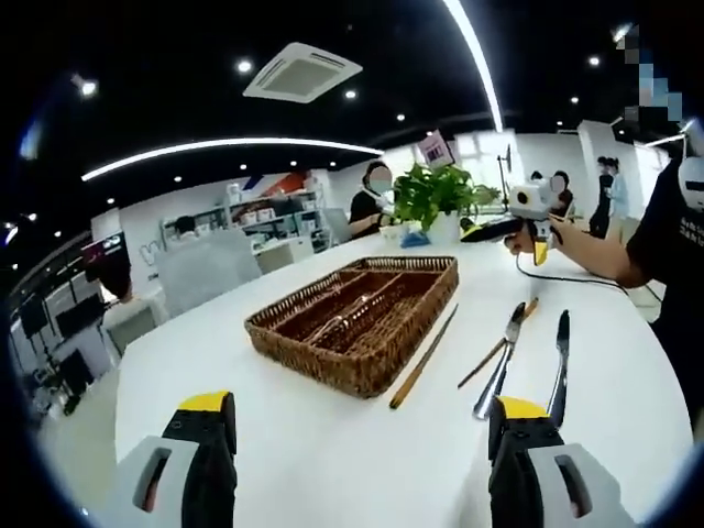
1. what is distance of the point at <274, 452> to the camera
[centimetres] Digits only.
15.6
2. Give me the depth of the point at <281, 257>. [centimetres] Digits only.
290.9
3. So how far is the point at <472, 256> from the point at <331, 135>? [centimetres] Digits only.
439.5
4. Is the point at <404, 283> or the point at <331, 135> the nearer one?
point at <404, 283>
5. is the point at <223, 419> behind the point at <472, 256> depth-wise
Return a boolean.
False
6. How far away from the viewer does the point at <429, 298> sit? [centimetres] Digits only.
30.8
7. What distance separates the point at <404, 283> from the point at <274, 452>? [centimetres] Digits only.
34.6
